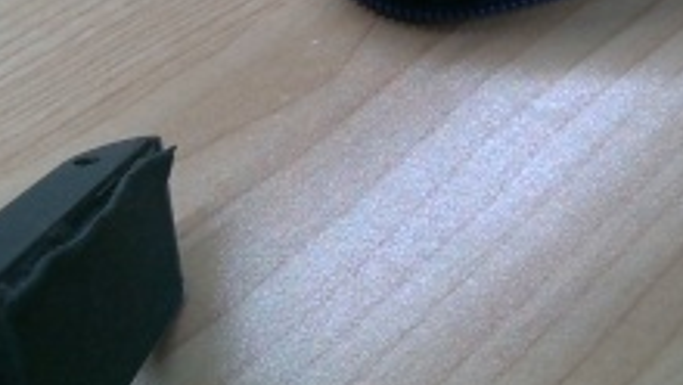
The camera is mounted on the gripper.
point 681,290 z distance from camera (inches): 3.7
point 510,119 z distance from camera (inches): 4.2
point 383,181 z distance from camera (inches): 4.2
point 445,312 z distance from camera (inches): 3.8
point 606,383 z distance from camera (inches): 3.6
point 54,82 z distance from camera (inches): 4.7
